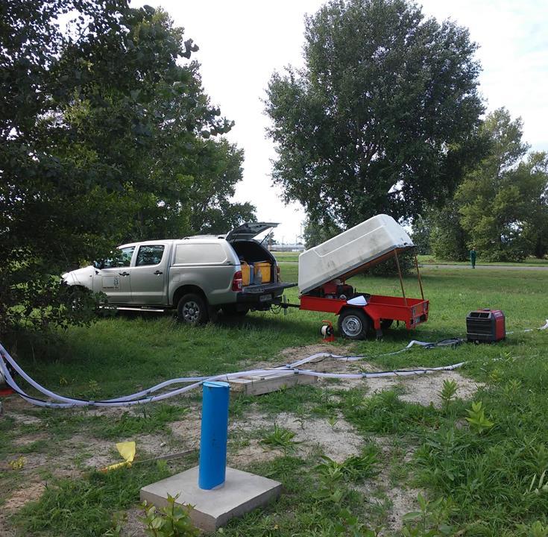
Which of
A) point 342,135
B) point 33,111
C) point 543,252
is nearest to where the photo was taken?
point 33,111

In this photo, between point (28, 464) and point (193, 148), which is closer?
point (28, 464)

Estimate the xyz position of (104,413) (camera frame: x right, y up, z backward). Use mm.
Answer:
(-1757, -1505, -5430)

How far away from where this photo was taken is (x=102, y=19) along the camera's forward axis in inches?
258

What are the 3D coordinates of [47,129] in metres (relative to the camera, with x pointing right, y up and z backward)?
(-3.02, 1.85, -6.97)

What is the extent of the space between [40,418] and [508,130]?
58.3 metres

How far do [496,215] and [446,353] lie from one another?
4929 centimetres

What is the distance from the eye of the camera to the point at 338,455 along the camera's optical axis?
420 centimetres

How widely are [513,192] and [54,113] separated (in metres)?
52.9

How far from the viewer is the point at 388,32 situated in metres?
25.8

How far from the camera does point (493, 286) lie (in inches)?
884

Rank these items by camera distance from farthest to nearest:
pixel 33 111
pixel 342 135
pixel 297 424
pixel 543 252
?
pixel 543 252, pixel 342 135, pixel 33 111, pixel 297 424

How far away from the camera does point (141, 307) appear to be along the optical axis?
11242 millimetres

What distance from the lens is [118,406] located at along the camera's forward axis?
18.4ft

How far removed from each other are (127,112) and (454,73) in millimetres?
23329

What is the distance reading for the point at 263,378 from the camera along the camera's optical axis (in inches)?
240

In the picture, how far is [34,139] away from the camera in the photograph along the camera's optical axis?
22.6 feet

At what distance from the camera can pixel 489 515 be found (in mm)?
3129

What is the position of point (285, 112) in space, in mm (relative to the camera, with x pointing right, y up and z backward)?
(596, 7764, -26125)

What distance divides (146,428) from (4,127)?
4.28 metres

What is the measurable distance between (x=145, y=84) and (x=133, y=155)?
3.06ft

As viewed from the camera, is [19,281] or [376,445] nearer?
[376,445]

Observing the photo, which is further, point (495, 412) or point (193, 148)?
point (193, 148)
